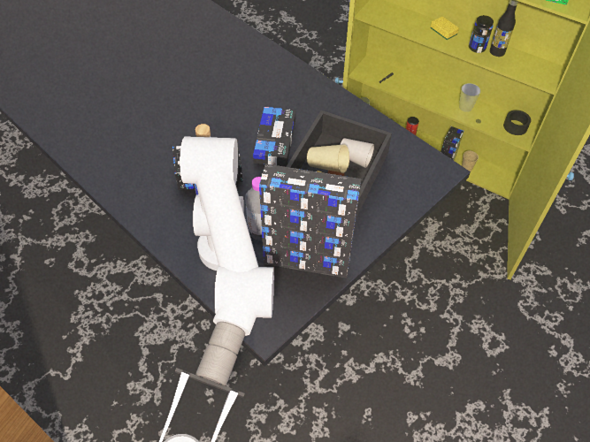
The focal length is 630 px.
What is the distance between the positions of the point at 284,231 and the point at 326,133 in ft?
1.522

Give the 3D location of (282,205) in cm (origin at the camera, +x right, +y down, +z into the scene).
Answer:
(-2.5, -3.1, 127.8)

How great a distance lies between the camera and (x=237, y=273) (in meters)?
1.120

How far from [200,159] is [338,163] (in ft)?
1.651

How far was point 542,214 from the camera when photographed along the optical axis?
2.147 m

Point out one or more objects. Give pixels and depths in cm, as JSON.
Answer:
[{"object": "cup", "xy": [329, 157], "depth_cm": 154.1}, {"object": "box", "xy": [274, 136], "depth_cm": 166.7}]

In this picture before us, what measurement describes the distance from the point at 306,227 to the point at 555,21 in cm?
147.0

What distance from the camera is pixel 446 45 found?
2.390m

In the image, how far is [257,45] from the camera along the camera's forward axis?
1.943m

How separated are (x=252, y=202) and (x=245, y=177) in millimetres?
232

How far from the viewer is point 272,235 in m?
1.373

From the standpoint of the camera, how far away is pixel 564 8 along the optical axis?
2.034 meters

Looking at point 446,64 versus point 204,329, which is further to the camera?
point 446,64

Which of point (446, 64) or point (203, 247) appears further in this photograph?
point (446, 64)

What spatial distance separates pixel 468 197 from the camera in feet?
9.006

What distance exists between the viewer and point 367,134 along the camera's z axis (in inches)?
65.07

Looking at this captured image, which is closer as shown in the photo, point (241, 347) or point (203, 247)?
point (203, 247)

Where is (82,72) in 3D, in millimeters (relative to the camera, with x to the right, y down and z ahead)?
(-621, -434, 1860)
